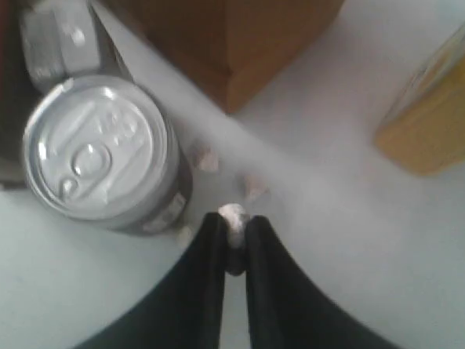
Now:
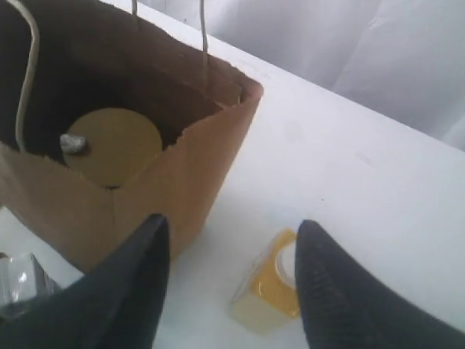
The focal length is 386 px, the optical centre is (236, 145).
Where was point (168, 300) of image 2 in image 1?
[286, 115]
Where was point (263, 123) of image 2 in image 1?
out of view
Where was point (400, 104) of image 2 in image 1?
out of view
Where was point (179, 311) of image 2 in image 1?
[301, 129]
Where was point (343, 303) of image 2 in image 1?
on the gripper
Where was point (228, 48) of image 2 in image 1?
out of view
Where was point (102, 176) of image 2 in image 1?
out of view
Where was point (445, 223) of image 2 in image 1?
out of view
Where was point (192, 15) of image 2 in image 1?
out of view
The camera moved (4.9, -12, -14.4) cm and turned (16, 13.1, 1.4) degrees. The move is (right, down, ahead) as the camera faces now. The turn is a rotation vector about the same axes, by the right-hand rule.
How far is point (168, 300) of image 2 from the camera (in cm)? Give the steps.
Same point in image 1: (286, 115)
Lens distortion: small
Corrected for the turn = (286, 115) rotated by (-16, -13.1, -1.4) degrees = (197, 224)
Parallax in y = 224 - 300 = -76 px
Pixels from centre = 224 - 145 = 79 px
Depth = (focal length * move down - pixels from centre * move ahead) / parallax = (386 * (-12) - 79 * (-14.4)) / (-76) = (-4632 - (-1137.6)) / (-76) = -3494.4 / (-76) = 46.0 cm
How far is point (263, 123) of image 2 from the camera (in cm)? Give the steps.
Same point in image 1: out of view, so can't triangulate
Depth: about 64.6 cm
